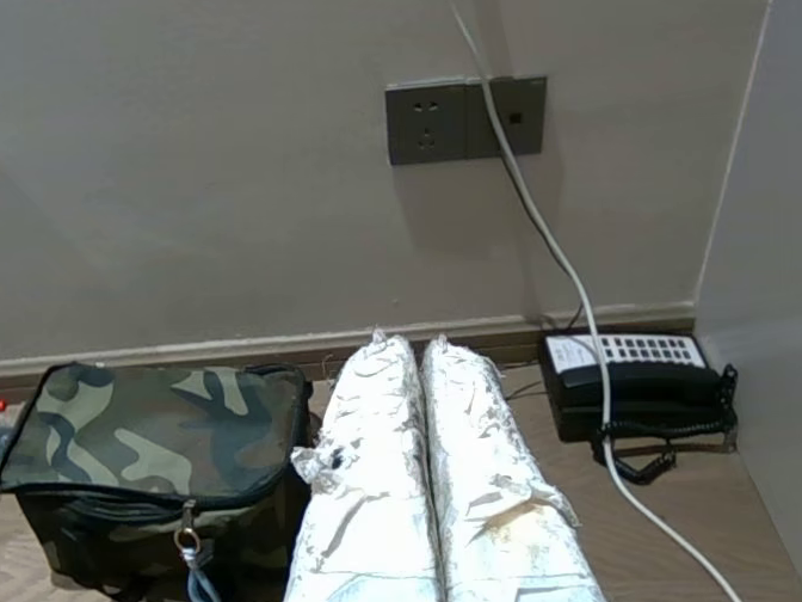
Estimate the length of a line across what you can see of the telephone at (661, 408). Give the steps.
Real size ≈ 21.7 cm
Edge pixels: (551, 408), (733, 408)
Size in the image = 733 - 551 = 182 px
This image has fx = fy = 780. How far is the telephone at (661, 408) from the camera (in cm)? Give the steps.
Depth = focal length × real size / size in the image = 780 × 21.7 / 182 = 93.0 cm
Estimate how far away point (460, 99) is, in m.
0.837
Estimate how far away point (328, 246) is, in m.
0.973
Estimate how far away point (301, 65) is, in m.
0.815
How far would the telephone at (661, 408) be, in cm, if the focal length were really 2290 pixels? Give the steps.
Depth = focal length × real size / size in the image = 2290 × 21.7 / 182 = 273.0 cm
